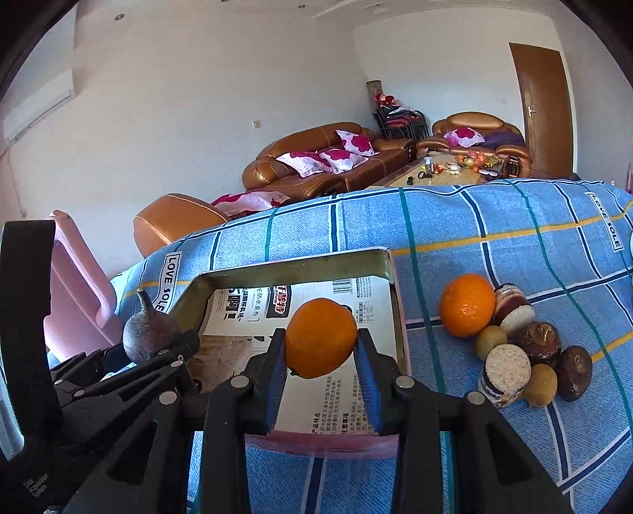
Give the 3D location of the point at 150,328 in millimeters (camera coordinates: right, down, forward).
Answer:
(-115, 38, 134)

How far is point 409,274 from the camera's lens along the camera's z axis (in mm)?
221

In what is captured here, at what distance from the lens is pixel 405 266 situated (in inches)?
8.82

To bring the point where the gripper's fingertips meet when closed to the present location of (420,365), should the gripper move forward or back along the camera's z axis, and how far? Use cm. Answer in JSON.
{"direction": "forward", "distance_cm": 2.2}

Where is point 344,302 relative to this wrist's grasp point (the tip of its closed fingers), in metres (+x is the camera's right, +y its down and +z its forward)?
(0.022, -0.009, 0.088)

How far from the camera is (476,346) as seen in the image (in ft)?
0.44

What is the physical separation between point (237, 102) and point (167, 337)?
2.69 metres

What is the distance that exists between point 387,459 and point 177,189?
2363 mm

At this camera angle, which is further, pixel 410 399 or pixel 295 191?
pixel 295 191

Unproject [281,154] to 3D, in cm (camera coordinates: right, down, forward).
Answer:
(-38.4, -118.3, 222.7)

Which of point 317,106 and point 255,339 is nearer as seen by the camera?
point 255,339

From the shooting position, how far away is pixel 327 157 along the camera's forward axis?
7.284 ft

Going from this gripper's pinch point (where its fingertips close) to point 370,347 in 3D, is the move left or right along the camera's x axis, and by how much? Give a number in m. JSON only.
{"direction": "right", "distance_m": 0.020}

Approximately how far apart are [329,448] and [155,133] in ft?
7.94

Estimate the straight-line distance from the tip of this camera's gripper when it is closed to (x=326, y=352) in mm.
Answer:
25

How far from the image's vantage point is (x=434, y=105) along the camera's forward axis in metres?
2.87

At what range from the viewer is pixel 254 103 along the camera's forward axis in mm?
2116

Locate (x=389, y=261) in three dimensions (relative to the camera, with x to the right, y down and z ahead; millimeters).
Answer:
(56, -9, 189)

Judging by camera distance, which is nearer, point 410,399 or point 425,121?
point 410,399

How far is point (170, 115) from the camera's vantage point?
1.55 metres

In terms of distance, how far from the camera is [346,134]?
2655mm

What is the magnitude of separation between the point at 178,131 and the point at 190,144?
0.622 ft

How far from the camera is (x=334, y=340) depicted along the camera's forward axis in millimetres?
106

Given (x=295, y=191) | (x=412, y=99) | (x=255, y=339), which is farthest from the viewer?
(x=412, y=99)

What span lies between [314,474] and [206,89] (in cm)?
272.3

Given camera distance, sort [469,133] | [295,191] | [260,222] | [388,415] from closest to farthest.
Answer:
[388,415]
[260,222]
[295,191]
[469,133]

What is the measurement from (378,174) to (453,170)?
0.98 m
